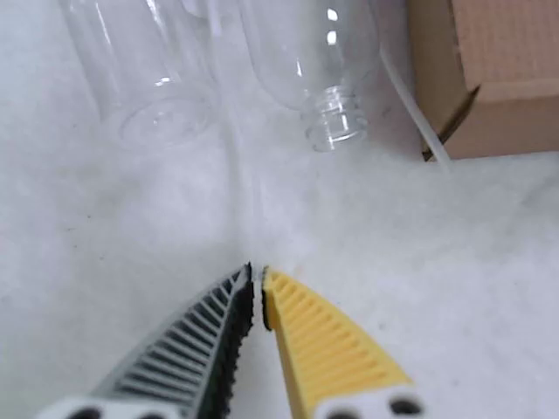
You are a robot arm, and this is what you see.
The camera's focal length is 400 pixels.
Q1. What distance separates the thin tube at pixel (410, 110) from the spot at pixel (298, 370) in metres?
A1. About 0.128 m.

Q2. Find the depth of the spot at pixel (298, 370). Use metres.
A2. About 0.092 m.

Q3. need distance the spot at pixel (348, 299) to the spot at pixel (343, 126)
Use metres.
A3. About 0.074 m.

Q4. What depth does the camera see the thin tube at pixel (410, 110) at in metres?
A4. About 0.175 m.

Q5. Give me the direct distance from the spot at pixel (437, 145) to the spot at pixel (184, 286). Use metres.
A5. About 0.123 m.

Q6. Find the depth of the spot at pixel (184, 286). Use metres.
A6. About 0.176 m.

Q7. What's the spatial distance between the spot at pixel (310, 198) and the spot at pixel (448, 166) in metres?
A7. About 0.061 m.

